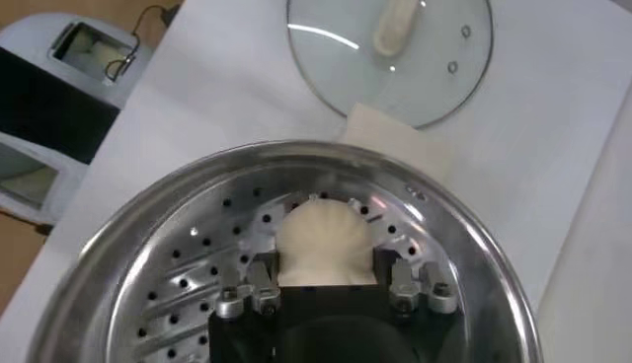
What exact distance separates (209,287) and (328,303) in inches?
5.46

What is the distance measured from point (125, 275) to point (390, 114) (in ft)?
1.123

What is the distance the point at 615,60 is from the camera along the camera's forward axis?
1.552ft

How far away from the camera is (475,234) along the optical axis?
20.7 centimetres

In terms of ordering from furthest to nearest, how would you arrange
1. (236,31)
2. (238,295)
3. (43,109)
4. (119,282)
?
(43,109)
(236,31)
(119,282)
(238,295)

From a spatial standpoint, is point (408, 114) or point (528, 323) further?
point (408, 114)

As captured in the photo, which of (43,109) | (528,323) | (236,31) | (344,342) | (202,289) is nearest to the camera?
(344,342)

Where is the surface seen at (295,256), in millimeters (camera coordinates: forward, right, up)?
(231, -16, -49)

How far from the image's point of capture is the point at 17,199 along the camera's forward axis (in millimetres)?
871

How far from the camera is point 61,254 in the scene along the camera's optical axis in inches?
14.77

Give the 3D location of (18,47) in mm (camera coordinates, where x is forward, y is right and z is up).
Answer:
(869, -807, 375)

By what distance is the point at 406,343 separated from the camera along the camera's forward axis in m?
0.132

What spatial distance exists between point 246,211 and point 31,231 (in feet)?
3.951

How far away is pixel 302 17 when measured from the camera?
422 millimetres

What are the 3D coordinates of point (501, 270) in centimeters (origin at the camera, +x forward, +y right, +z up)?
(20.2, 11.4, -5.2)

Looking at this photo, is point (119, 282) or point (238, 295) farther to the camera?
point (119, 282)

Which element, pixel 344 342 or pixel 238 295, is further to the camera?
pixel 238 295

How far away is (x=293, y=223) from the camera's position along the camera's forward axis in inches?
9.36

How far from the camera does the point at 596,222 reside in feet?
1.436

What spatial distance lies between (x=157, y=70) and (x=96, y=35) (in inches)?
30.52

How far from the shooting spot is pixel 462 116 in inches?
17.30

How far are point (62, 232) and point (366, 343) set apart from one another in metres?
0.404

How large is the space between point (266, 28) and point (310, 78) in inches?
3.44
